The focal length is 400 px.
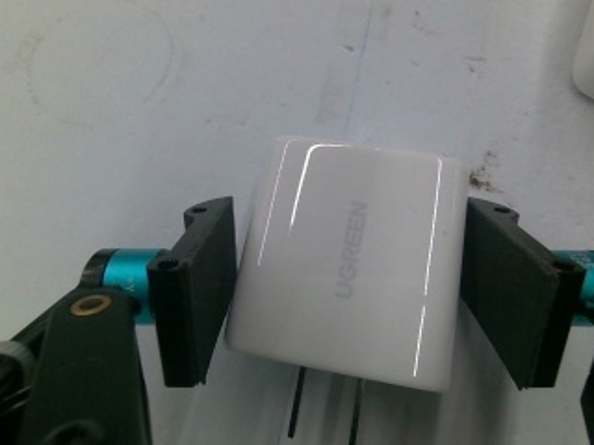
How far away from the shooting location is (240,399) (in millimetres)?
105

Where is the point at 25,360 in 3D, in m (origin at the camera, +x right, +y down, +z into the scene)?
(-0.044, 0.022, 0.066)

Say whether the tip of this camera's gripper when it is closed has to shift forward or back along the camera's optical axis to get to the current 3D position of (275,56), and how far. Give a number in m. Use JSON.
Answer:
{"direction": "forward", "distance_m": 0.018}

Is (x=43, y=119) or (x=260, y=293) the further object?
(x=43, y=119)

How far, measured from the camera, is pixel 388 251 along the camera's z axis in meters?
0.083

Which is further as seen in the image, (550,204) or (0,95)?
(0,95)

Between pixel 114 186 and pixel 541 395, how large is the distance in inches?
5.17

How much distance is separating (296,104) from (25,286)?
0.097 metres

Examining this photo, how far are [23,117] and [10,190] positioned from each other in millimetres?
25

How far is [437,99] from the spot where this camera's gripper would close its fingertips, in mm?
55

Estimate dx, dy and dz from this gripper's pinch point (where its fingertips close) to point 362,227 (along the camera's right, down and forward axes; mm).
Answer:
(0, -6, -29)

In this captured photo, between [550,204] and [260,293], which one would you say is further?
[550,204]

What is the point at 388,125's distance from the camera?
121 millimetres

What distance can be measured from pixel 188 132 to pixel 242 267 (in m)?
0.062

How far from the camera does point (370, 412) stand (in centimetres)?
10.0

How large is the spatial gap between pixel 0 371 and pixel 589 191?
139mm

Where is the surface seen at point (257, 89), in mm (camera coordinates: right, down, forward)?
(-13, -42, 129)

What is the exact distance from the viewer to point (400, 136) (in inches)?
4.71

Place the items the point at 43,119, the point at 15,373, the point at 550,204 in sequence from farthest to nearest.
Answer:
the point at 43,119 → the point at 550,204 → the point at 15,373

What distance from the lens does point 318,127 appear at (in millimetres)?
123

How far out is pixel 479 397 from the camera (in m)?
0.099

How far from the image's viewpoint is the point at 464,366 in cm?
10.1

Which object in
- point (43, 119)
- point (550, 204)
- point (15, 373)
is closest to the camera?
point (15, 373)

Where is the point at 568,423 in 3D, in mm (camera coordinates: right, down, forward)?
(66, 49, 95)

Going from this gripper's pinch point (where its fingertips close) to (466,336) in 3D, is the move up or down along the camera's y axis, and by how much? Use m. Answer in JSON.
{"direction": "down", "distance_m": 0.022}

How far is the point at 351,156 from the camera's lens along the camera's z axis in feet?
0.291

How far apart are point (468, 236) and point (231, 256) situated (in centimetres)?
5.4
